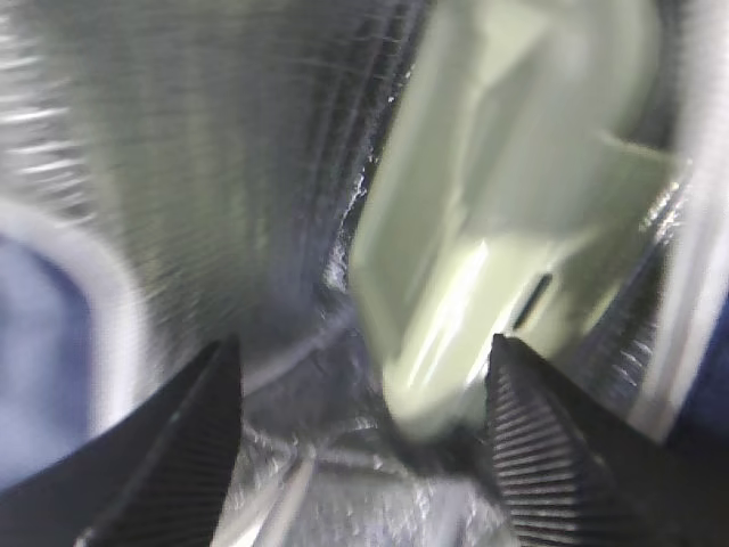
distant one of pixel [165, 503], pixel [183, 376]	pixel [183, 376]
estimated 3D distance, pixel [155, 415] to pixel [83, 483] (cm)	2
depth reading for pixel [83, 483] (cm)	7
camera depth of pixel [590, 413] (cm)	9
